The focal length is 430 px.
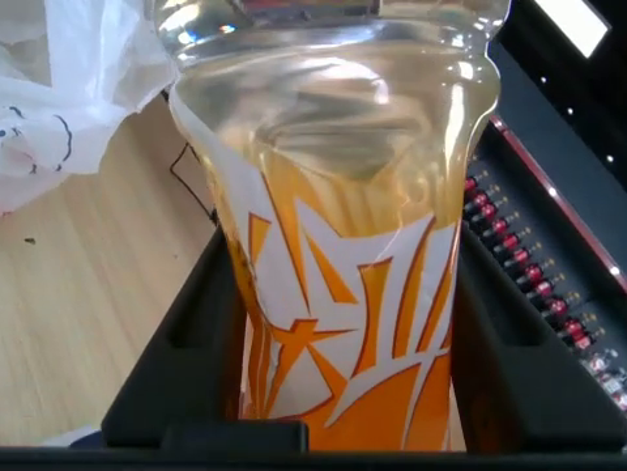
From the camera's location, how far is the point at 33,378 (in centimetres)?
19.5

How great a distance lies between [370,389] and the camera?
0.280ft

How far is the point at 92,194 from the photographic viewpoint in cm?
31.7

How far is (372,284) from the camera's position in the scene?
0.080 metres

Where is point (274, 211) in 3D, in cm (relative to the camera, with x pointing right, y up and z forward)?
(-0.7, 0.4, 7.8)

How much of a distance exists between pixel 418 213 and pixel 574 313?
203.5 centimetres

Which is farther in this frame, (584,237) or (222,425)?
(584,237)

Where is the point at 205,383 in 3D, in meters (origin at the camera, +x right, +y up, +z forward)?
(-0.018, -0.025, 0.071)

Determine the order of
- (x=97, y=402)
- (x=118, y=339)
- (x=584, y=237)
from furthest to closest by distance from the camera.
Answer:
(x=584, y=237) > (x=118, y=339) > (x=97, y=402)

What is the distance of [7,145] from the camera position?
7.72 inches

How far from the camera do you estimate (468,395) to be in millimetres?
87

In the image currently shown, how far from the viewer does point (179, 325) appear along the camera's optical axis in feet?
0.269

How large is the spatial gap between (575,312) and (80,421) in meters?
2.007

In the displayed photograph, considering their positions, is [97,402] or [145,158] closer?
[97,402]

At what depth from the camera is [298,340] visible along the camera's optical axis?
83 mm

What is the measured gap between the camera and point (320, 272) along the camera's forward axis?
8.0 cm

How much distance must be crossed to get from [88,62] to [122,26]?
1.15 inches

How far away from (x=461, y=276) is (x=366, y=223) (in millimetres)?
31

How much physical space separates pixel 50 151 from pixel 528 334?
0.227 meters

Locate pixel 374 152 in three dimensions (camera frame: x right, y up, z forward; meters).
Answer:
(0.011, 0.015, 0.077)

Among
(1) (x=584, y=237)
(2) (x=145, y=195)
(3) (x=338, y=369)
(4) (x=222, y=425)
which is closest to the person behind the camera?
(4) (x=222, y=425)
